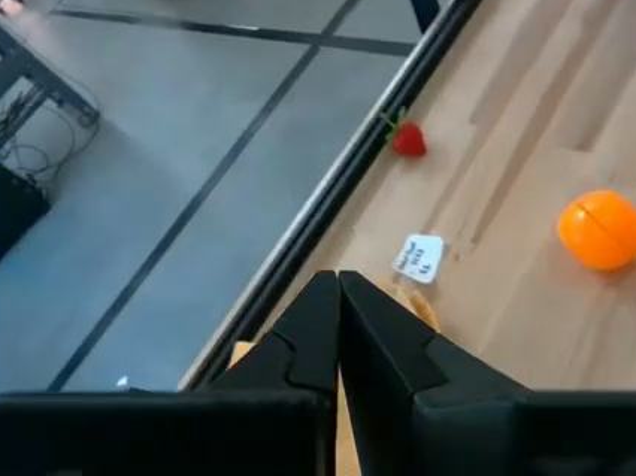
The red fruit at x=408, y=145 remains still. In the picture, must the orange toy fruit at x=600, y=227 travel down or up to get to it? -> up
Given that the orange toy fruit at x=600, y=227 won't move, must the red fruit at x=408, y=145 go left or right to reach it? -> right
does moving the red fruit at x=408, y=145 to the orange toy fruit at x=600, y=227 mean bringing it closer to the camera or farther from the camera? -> closer
